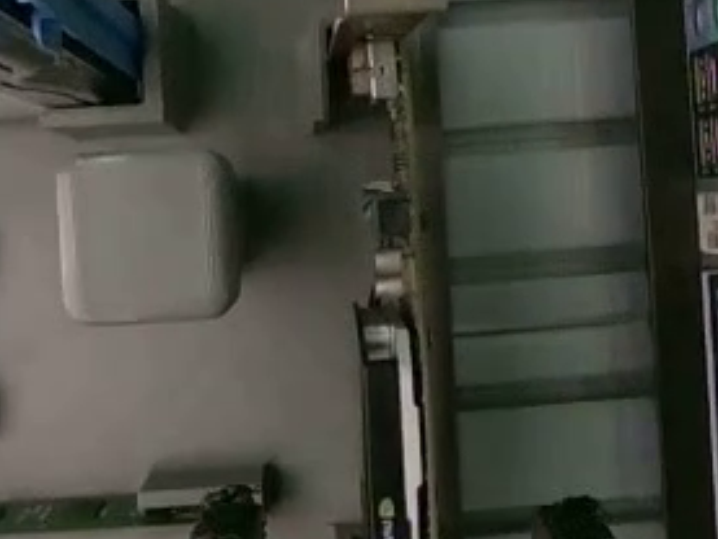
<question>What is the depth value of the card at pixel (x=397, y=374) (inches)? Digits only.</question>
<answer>9.3</answer>
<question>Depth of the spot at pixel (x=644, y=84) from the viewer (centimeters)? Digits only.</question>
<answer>29.8</answer>
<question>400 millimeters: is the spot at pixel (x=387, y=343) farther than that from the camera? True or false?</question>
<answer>false</answer>
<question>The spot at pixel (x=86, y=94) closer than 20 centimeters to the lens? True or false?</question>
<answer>false</answer>
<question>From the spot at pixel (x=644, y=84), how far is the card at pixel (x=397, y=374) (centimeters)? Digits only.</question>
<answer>12.4</answer>
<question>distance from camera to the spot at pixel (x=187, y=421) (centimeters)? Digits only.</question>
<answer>31.3</answer>
